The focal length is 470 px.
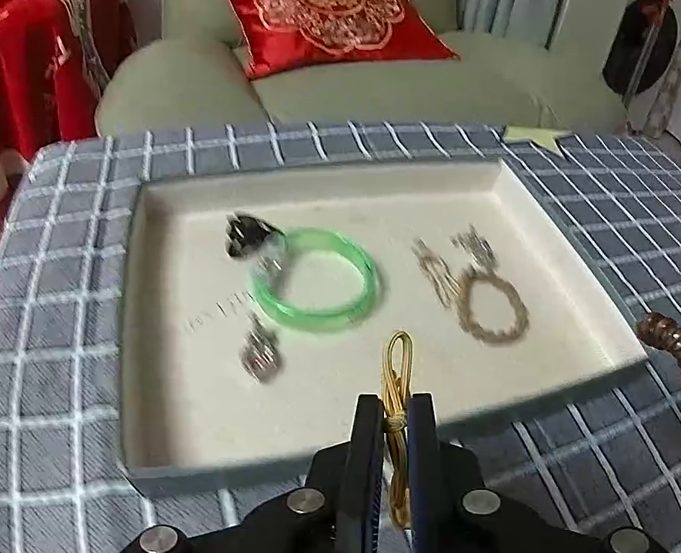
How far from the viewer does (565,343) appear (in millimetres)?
278

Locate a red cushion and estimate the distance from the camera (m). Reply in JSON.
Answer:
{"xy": [331, 8], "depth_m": 0.825}

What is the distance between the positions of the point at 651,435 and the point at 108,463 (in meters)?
0.306

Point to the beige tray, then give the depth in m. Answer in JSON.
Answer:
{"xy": [177, 431], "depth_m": 0.219}

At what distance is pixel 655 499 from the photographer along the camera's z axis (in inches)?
7.93

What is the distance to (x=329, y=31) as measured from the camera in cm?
80.8

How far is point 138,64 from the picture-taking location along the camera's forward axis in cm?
68.0

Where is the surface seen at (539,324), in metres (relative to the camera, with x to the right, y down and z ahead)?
(0.128, 0.031, 0.287)

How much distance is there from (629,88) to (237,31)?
4.452 feet

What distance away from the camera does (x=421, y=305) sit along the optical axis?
289 mm

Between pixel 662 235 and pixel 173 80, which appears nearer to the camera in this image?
pixel 662 235

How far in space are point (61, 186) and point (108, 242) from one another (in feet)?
0.310

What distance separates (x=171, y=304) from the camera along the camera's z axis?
0.274 meters

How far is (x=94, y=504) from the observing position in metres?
0.188

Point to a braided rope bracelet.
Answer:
(489,308)

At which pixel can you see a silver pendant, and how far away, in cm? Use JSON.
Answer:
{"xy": [259, 358], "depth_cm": 25.1}

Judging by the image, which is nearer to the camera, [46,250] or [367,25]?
[46,250]

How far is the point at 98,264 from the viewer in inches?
11.67

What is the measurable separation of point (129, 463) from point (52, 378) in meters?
0.094

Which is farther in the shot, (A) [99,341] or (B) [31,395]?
(A) [99,341]

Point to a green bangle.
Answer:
(315,284)

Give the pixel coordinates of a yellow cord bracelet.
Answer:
(396, 369)

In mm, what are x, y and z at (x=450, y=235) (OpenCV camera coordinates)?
(80, -30, 342)
